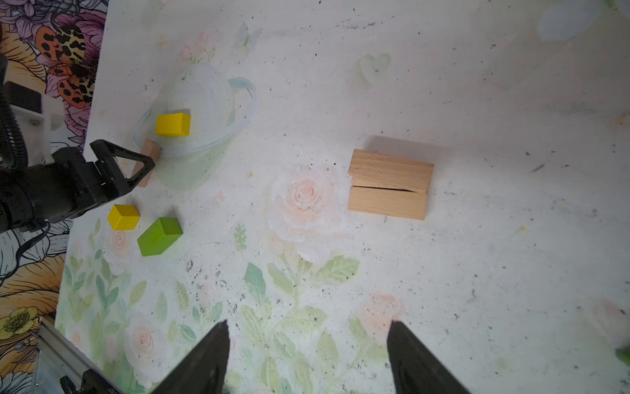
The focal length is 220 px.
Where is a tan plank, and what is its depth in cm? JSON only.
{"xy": [384, 201], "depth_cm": 22.4}
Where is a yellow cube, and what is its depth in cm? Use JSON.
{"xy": [123, 218], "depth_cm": 37.0}
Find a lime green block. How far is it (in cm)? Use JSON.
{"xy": [162, 233], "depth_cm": 32.5}
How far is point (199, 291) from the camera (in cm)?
33.1
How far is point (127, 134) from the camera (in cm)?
41.9
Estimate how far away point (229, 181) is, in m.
0.320
